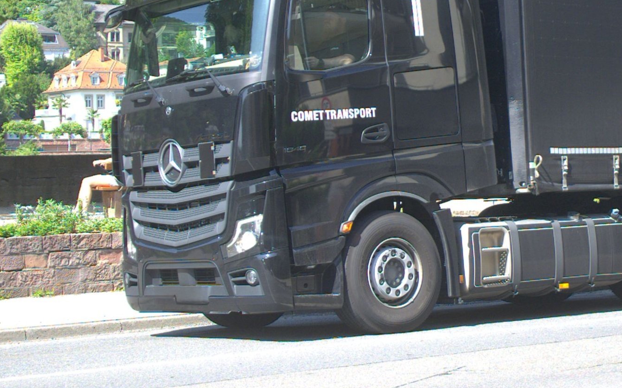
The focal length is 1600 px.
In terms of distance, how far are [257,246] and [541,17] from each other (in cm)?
360

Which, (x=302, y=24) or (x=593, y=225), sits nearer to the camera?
(x=593, y=225)

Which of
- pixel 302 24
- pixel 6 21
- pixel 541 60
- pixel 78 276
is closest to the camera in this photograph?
pixel 541 60

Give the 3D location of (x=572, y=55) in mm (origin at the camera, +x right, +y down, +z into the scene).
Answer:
(2431, -1281, 14794)

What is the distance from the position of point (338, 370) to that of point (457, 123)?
140 inches

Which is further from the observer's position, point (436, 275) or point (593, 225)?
point (593, 225)

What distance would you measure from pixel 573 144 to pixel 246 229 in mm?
3244

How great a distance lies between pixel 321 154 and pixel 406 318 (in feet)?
5.21

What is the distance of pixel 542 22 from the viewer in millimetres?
14675

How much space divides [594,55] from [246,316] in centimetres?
413

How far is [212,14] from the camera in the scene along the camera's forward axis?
15033mm

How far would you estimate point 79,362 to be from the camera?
39.7 feet

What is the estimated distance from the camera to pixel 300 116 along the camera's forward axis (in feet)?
42.5

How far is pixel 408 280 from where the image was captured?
1347 centimetres

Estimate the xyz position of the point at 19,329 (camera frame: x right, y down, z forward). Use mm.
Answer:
(-2688, 1242, 14820)

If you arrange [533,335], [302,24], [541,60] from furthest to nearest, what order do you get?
[302,24] > [541,60] > [533,335]

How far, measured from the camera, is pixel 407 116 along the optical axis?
44.5ft

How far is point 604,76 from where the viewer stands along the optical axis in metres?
14.9

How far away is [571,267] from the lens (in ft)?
48.1

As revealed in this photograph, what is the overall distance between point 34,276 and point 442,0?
648cm

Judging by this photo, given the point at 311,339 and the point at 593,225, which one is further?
the point at 593,225

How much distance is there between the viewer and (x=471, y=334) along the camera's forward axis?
13250mm

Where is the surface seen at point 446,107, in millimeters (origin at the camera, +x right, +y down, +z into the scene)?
(1174, -746, 13784)
